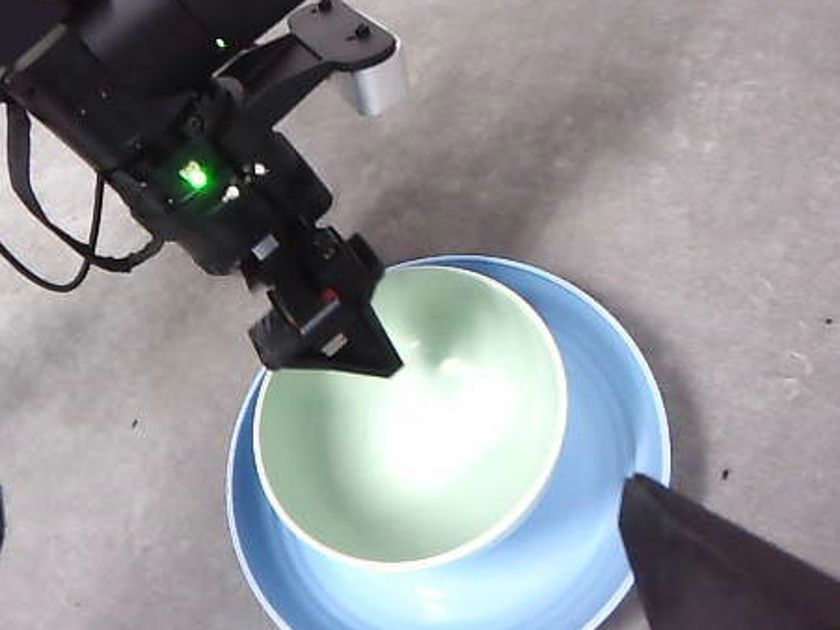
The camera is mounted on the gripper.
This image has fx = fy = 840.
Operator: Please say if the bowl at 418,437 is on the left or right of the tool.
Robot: right
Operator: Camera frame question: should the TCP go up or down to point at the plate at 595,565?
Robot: down
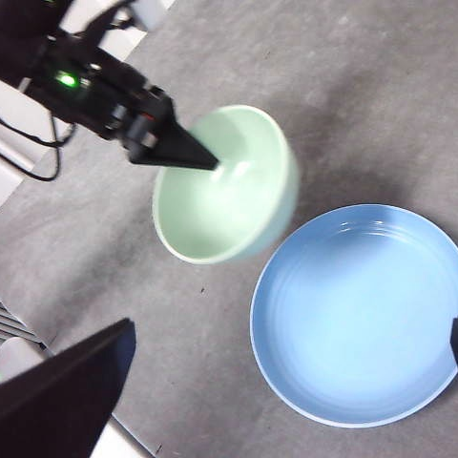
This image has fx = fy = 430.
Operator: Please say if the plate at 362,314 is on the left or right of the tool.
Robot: right
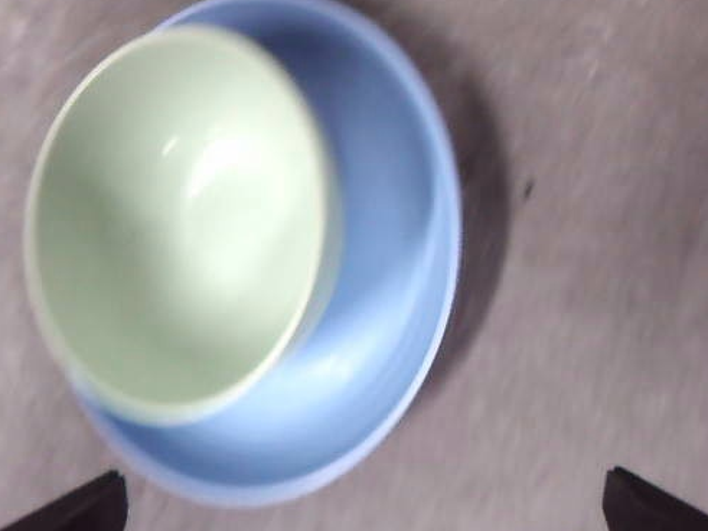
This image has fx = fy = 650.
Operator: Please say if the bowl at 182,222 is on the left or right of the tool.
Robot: left
